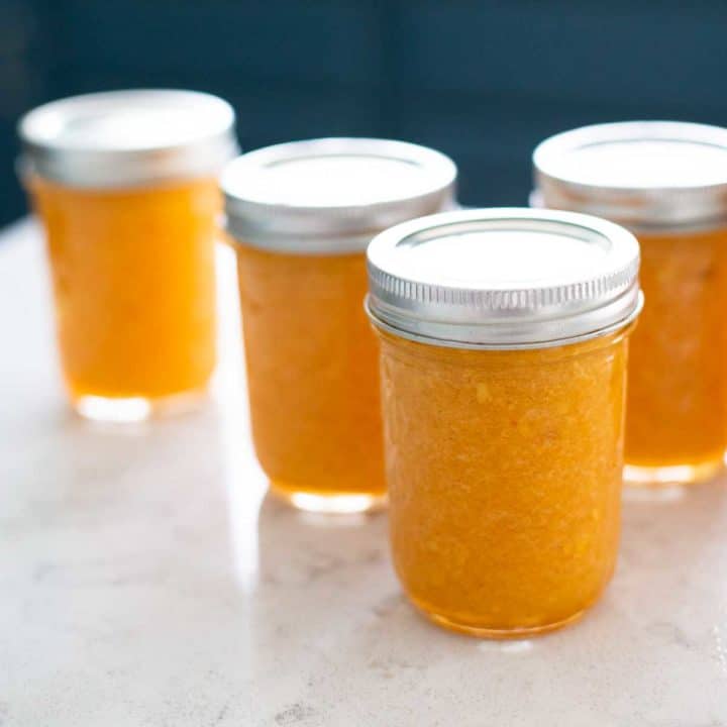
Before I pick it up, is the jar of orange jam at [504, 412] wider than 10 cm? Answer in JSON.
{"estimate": false}

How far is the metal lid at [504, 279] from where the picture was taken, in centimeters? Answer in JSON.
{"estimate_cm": 51.6}

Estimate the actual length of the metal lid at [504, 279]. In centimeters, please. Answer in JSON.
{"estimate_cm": 7.1}

